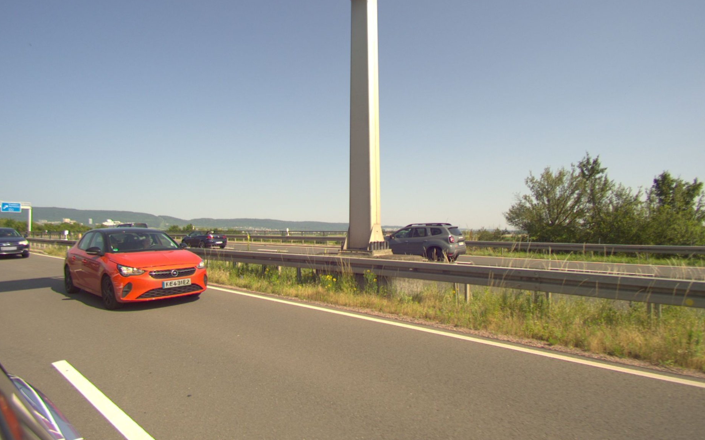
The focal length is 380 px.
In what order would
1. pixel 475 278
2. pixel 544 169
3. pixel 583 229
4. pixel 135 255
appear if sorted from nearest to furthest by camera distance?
pixel 475 278 → pixel 135 255 → pixel 583 229 → pixel 544 169

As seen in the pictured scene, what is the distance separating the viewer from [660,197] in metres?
20.4

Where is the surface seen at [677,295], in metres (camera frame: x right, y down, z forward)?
(3.79, 0.86, 4.51)

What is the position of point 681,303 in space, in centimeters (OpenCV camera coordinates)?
(381, 94, 447)

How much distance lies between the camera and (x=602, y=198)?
19.8 metres

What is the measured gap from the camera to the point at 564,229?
69.5 ft

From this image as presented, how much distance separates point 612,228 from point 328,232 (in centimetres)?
1806

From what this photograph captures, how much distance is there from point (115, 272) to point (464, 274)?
22.6 feet

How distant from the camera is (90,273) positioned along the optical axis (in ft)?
25.4

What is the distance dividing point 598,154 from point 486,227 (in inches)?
369

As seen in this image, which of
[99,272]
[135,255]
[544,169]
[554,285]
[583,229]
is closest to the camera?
[554,285]

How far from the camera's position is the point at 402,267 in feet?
22.8

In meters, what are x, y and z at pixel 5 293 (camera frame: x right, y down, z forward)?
(-7.77, 1.60, 8.33)

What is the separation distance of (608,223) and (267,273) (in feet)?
62.2

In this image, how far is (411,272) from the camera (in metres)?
6.78

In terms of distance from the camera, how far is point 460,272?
6.26 metres

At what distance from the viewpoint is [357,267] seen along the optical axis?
7525mm

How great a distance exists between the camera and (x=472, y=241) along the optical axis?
14.5 metres

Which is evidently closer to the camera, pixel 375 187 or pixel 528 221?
pixel 375 187

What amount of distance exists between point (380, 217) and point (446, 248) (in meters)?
7.84

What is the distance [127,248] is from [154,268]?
3.05 feet

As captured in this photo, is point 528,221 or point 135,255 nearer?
point 135,255
